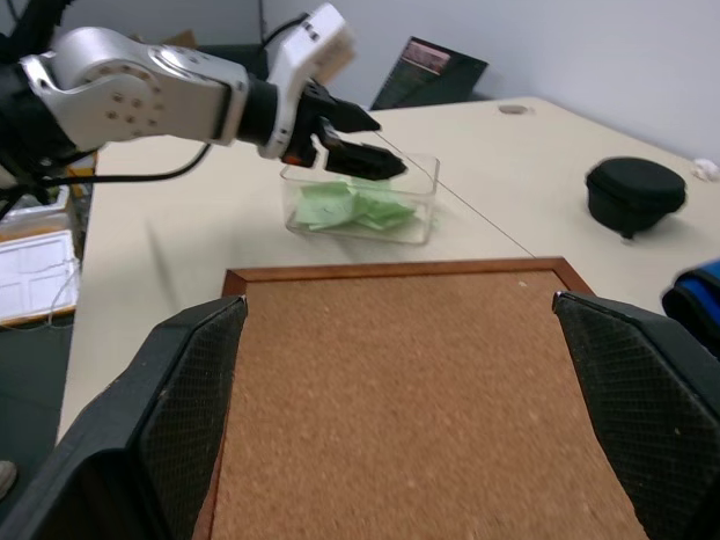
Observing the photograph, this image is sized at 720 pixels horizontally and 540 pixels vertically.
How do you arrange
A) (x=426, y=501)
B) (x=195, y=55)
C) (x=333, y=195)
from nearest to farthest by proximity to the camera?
(x=426, y=501)
(x=195, y=55)
(x=333, y=195)

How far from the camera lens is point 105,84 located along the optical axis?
0.262 meters

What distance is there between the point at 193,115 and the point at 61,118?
0.253 feet

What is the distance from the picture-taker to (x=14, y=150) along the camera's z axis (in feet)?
0.880

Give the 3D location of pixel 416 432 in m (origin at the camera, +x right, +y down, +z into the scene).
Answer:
(0.031, 0.089, 0.250)

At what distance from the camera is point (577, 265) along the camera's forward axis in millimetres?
411

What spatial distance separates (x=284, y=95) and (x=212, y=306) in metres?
0.259

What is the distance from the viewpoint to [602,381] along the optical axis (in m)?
0.084

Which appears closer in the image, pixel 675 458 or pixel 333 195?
pixel 675 458

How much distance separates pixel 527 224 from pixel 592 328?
16.04 inches

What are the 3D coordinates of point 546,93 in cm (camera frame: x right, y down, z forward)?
(35.5, -33.6, 86.2)

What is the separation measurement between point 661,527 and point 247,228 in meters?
0.409

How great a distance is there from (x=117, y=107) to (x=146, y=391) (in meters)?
0.270

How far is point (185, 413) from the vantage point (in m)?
0.068

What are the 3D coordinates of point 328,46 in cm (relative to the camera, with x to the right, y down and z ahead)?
(-2.1, -14.8, 30.0)

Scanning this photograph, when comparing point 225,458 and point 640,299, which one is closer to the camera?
point 225,458

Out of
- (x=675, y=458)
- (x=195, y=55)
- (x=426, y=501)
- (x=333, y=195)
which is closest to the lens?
(x=675, y=458)

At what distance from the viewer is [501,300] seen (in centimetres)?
34.8

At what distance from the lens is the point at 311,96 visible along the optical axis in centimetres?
32.7

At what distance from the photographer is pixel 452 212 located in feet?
1.589

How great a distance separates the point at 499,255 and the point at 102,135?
330 mm

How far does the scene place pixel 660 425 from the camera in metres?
0.068

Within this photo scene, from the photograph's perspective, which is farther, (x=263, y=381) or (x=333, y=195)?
(x=333, y=195)
